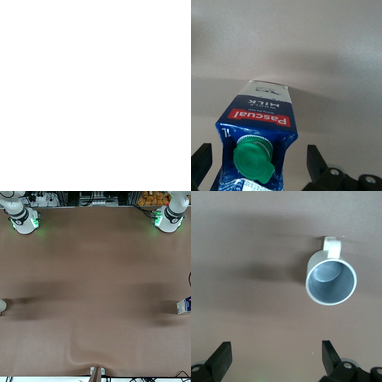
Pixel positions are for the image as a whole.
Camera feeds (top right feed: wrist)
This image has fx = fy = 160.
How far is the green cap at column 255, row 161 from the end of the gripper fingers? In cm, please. 4.2 centimeters
